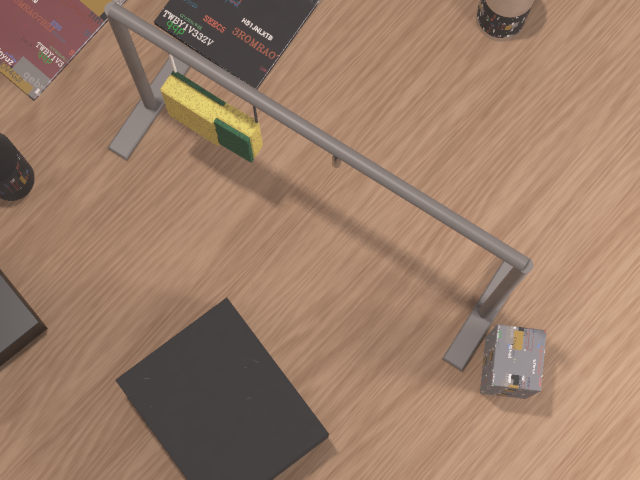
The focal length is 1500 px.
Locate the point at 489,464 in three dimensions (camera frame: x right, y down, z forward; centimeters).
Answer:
(21.6, 28.7, 191.9)

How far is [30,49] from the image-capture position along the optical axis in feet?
6.569

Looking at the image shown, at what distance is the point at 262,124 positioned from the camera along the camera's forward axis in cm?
199.7

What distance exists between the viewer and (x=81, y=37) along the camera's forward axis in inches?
78.96

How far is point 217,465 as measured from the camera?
1820mm

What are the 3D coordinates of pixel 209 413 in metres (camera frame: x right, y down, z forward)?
(-0.135, 0.211, 1.831)

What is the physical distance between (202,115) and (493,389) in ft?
1.642

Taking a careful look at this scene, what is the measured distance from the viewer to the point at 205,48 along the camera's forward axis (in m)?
2.002

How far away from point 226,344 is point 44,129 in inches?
15.78

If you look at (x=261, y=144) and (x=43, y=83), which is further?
(x=43, y=83)

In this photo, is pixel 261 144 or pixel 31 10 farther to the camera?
pixel 31 10

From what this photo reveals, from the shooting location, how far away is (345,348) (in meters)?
1.944

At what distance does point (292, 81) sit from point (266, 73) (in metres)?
0.037

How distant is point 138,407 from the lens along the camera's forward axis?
6.009 ft

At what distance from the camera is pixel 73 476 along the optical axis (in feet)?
6.280

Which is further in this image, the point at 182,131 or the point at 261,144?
the point at 182,131

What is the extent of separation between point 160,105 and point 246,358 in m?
0.375
